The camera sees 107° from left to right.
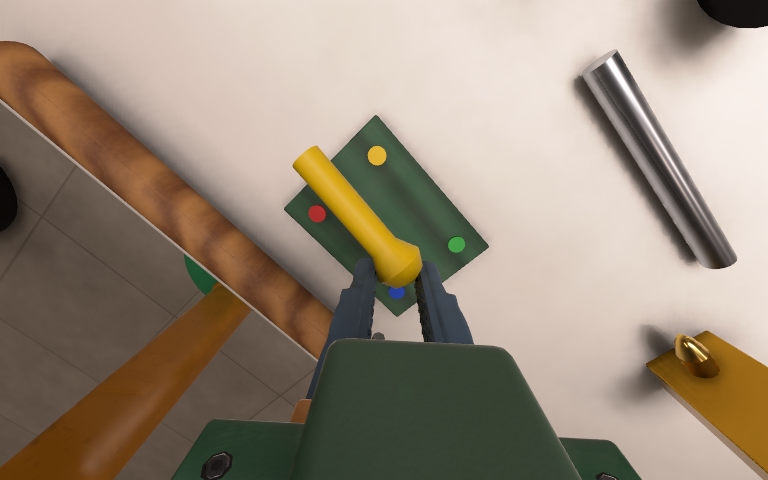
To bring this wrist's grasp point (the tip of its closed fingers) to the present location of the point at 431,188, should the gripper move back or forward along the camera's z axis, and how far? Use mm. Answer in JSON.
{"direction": "forward", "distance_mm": 87}

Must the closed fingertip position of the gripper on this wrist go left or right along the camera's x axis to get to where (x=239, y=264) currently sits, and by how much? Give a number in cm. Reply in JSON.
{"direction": "left", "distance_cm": 13.4}

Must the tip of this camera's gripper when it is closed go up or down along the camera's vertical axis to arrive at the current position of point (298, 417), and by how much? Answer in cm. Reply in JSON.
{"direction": "down", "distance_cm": 2.2}

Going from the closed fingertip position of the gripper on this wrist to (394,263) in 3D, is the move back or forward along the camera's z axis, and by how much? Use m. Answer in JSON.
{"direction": "back", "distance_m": 0.029}

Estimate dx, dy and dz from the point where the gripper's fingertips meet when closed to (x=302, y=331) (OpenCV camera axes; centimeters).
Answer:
(-8.4, 6.7, 10.0)

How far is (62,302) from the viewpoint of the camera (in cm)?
122.2

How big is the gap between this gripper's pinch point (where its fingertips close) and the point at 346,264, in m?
0.123

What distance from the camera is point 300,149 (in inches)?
10.01

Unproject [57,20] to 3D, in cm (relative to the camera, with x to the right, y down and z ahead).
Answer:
(-26.0, -17.5, 22.6)

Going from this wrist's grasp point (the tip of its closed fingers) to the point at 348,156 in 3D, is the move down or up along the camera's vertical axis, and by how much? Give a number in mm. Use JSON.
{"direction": "up", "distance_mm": 92}

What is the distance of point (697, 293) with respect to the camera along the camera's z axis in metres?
0.291

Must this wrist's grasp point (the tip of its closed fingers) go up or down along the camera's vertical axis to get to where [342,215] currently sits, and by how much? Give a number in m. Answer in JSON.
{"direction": "up", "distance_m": 0.031}

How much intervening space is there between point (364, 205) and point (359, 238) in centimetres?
1.7

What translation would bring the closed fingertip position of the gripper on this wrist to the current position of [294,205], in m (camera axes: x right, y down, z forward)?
(-0.090, -0.051, 0.096)

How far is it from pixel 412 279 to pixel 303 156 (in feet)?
0.259

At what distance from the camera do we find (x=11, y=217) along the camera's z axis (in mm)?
1071

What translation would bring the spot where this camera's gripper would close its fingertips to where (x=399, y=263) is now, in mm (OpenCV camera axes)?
(0, -8, -29)

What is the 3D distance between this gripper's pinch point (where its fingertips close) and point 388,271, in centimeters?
2.8

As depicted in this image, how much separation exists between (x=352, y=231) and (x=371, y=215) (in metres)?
0.012

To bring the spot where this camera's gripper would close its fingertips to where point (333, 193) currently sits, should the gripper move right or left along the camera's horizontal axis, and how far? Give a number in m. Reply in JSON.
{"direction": "left", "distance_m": 0.031}
